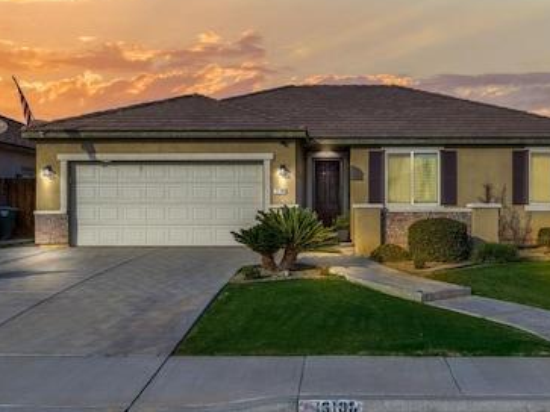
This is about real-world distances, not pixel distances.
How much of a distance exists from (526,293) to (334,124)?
33.2 ft

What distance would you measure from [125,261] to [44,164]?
4.98 meters

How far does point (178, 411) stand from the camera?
21.7 feet

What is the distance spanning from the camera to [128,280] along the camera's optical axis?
13536mm

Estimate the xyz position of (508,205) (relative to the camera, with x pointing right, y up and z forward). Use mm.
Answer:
(6630, 21, 18853)

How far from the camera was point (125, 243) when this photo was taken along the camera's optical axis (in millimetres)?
19207

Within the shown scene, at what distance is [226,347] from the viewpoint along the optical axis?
8.73 m

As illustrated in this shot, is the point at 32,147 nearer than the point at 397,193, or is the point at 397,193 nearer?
the point at 397,193

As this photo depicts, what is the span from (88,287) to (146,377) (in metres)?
5.69

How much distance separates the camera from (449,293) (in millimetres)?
11465

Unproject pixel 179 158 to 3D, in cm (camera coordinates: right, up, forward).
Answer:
(-256, 130, 1891)

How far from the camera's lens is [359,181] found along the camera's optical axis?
1933 centimetres

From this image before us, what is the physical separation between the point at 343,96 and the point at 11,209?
1166 centimetres

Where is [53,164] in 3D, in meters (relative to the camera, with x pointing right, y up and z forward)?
(-6.02, 1.15, 19.53)

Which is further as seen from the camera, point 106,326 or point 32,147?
point 32,147

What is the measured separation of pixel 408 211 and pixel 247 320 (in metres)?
9.87

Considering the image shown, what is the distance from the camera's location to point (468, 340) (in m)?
8.68

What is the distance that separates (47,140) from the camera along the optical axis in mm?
19462

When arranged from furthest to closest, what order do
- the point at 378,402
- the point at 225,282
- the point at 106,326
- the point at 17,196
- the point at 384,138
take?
the point at 17,196
the point at 384,138
the point at 225,282
the point at 106,326
the point at 378,402

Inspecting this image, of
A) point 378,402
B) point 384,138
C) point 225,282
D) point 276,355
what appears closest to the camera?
point 378,402

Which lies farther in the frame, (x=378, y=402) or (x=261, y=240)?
(x=261, y=240)

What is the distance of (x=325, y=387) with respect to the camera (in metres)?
6.93

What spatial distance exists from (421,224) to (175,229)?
271 inches
